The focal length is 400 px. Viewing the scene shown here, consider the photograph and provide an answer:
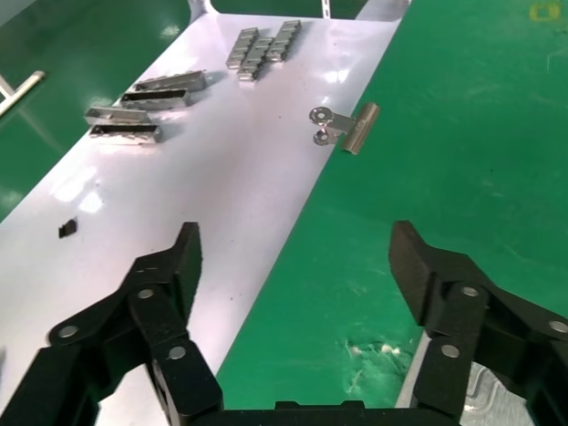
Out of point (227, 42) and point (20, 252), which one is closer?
point (20, 252)

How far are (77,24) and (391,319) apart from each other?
10.711ft

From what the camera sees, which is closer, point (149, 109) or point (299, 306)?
point (299, 306)

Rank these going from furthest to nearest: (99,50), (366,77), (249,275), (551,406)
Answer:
(99,50) → (366,77) → (249,275) → (551,406)

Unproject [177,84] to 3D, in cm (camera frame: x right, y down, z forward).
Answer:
(-18.4, -22.1, 67.7)

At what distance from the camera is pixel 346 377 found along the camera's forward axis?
0.885 ft

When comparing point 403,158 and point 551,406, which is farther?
point 403,158

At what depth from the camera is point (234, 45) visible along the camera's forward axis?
0.750 metres

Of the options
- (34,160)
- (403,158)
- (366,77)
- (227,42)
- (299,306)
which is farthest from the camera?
(34,160)

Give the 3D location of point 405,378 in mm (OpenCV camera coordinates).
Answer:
(80, 110, 265)

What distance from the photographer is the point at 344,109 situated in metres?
0.594

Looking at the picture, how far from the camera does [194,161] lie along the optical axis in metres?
0.582

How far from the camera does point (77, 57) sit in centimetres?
249.3

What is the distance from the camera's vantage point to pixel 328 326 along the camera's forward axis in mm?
293

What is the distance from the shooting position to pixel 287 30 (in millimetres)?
728

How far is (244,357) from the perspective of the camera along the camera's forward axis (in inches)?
11.34

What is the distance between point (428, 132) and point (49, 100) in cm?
247.0

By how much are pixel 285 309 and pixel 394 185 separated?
5.88 inches

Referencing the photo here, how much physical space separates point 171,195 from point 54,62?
2558 millimetres

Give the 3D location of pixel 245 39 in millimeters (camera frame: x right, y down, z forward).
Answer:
(-71, -320, 731)

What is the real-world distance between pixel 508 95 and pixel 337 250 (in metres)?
0.248

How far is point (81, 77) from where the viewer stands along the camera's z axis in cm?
234.6

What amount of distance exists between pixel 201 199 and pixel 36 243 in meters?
0.245
